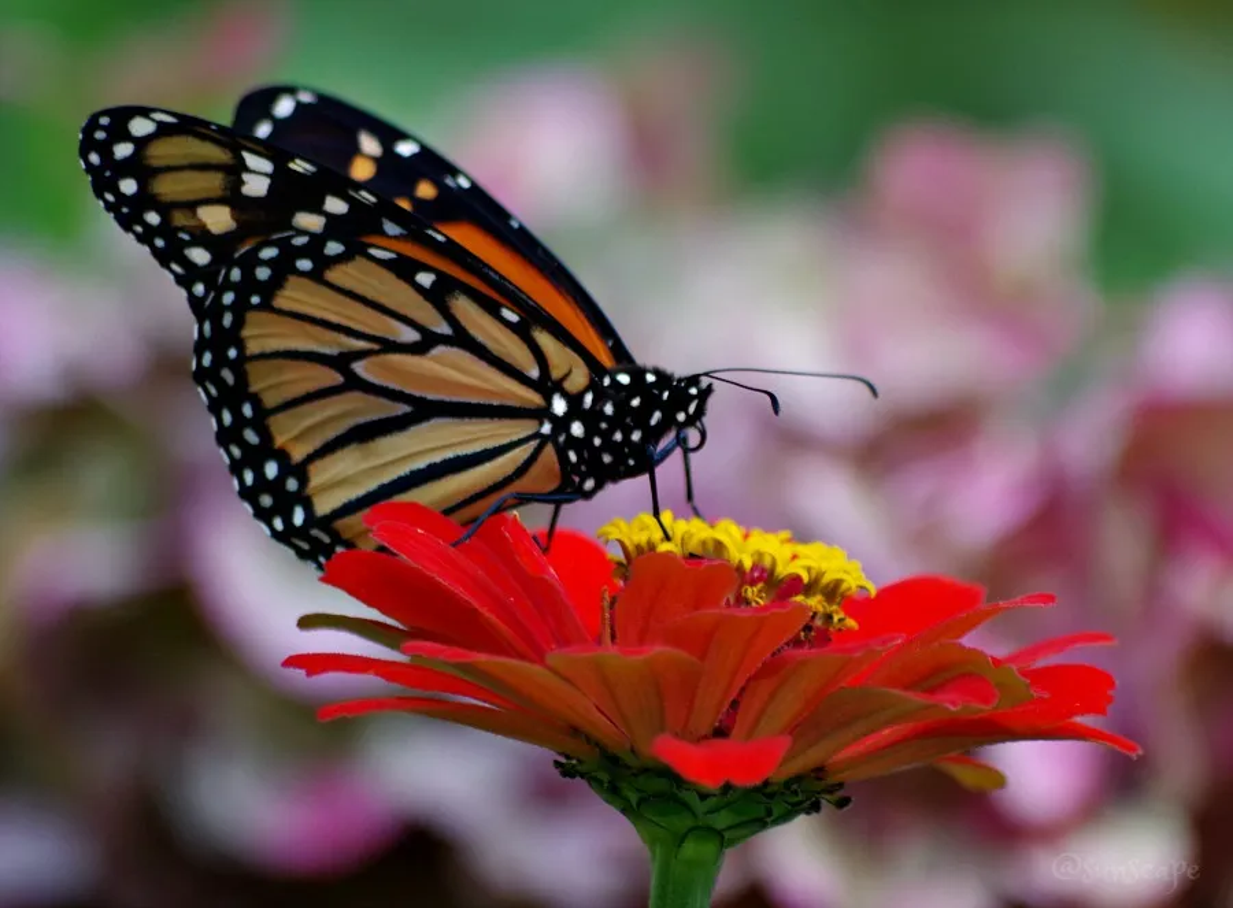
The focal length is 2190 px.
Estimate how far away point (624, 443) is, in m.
0.193
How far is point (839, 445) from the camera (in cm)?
29.1
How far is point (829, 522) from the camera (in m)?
0.278
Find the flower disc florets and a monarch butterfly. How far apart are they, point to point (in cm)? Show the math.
Flower disc florets: pixel (752, 563), depth ≈ 17.0 cm
Monarch butterfly: pixel (376, 322), depth ≈ 20.5 cm
Gap in the image plane ≈ 3.9 cm
Depth gap = 20.5 - 17.0 = 3.5 cm
Straight-line distance = √(gap in the image plane² + depth gap²) = √(3.9² + 3.5²) = 5.2 cm
